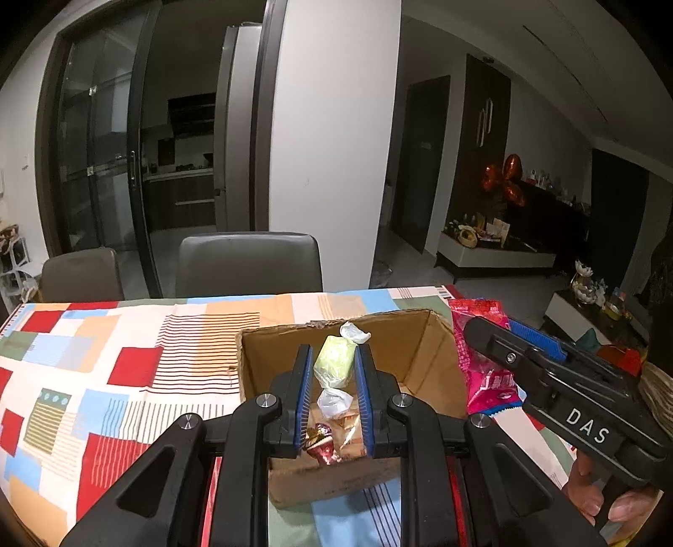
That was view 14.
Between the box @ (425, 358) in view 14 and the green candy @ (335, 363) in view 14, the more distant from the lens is the box.
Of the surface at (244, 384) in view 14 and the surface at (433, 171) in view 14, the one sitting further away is the surface at (433, 171) in view 14.
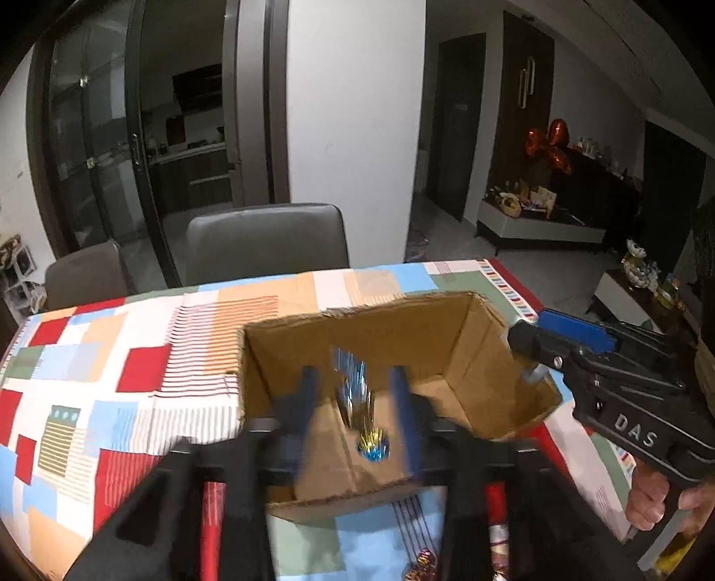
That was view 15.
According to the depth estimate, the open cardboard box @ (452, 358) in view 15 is 0.33 m from the camera.
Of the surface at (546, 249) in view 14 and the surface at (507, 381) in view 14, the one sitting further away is the surface at (546, 249) in view 14.
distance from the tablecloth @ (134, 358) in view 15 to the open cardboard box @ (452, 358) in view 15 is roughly 0.50 m
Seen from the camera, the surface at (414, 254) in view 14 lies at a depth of 2.81 m.
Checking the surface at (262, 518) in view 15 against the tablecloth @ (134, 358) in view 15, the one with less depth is the surface at (262, 518) in view 15.
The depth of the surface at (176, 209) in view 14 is 2.72 m.
